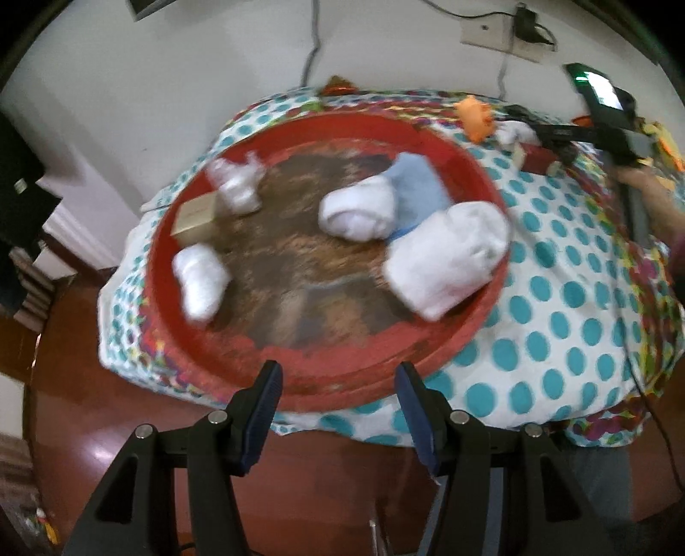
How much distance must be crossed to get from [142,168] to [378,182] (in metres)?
0.74

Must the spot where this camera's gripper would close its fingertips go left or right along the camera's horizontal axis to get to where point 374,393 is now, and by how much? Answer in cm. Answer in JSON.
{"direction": "right", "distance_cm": 1.9}

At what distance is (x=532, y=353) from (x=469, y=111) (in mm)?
298

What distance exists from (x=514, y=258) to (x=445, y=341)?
122mm

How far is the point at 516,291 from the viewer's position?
0.18m

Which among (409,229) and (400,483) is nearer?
(409,229)

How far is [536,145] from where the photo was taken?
0.23 meters

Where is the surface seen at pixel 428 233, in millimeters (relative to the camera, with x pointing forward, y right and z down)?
(147, 54, -37)

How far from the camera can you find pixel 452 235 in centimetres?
13.8

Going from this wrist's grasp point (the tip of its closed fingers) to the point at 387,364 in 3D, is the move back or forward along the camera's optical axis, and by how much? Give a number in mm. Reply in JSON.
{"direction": "forward", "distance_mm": 42}

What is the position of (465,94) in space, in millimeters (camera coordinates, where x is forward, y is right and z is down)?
(348, 242, -383)

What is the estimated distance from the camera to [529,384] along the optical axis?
0.15 meters

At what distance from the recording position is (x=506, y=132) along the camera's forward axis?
0.23 m

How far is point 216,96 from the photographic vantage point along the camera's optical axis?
1.262 ft

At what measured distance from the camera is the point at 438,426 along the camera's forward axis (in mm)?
71

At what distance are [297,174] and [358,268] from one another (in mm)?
149

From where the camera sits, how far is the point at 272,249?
0.757 ft

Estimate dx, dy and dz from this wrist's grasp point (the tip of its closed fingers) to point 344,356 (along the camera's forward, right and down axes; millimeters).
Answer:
(49, 5, 8)

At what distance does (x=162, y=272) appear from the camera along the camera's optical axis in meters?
0.21

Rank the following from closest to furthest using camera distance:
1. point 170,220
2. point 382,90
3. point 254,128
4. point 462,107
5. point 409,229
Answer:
point 409,229
point 170,220
point 462,107
point 254,128
point 382,90

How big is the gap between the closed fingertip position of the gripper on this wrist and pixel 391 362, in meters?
0.06

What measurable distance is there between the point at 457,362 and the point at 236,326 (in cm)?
17.0

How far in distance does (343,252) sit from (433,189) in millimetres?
92

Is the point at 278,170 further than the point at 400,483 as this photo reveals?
No

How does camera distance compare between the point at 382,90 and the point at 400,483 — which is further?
the point at 400,483

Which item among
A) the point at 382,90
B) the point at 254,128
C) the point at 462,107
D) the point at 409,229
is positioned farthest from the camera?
the point at 382,90

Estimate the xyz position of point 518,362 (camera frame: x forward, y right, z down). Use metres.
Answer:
(0.156, 0.132, 0.049)
